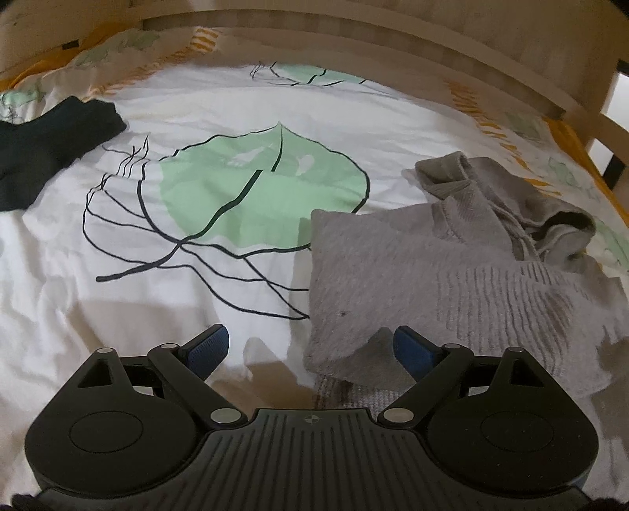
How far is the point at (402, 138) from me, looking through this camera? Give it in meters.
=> 0.401
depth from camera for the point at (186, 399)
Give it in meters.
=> 0.065
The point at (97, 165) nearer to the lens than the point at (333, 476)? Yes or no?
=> No
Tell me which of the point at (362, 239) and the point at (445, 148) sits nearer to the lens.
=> point at (362, 239)
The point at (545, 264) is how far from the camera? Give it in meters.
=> 0.235
